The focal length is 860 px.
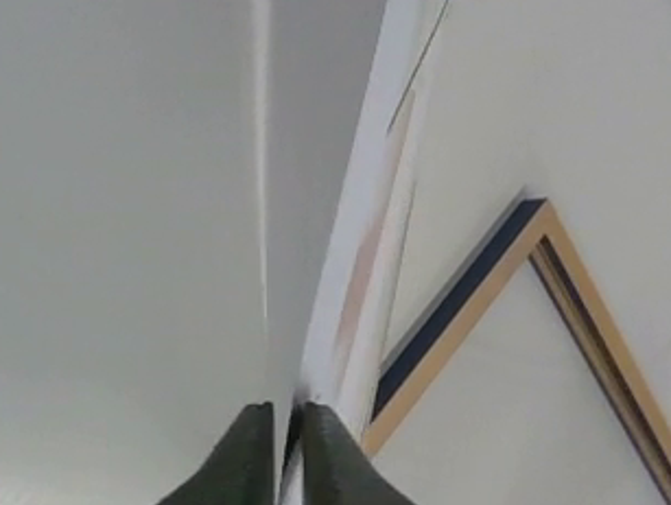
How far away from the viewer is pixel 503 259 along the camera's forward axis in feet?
1.687

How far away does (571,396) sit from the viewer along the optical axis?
57.1cm

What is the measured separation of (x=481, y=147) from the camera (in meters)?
0.524

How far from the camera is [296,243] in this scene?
43.8 centimetres

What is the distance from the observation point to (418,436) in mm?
486

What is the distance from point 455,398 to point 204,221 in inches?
7.63

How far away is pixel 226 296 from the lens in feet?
1.352

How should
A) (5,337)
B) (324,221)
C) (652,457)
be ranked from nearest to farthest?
1. (5,337)
2. (324,221)
3. (652,457)

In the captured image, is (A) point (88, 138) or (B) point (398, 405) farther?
(B) point (398, 405)

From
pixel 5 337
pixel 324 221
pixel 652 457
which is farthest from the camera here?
pixel 652 457

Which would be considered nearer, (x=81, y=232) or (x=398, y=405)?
(x=81, y=232)

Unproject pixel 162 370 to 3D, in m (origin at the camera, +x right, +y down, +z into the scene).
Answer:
(-0.080, 0.055, 0.390)

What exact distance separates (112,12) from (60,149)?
6.7 cm

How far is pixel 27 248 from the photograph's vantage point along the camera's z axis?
1.161ft

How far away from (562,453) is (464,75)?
0.828 feet

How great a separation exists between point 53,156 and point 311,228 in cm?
13.8

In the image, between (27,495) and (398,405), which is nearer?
(27,495)

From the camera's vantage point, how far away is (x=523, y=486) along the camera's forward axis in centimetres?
54.0

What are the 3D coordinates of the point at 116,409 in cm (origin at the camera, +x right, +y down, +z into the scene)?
(-9.8, 7.1, 37.6)

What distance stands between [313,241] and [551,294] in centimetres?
18.8

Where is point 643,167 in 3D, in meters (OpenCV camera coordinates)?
(0.218, -0.059, 0.623)

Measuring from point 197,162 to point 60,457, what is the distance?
14.9 cm

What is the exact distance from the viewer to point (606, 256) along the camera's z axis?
1.958 ft
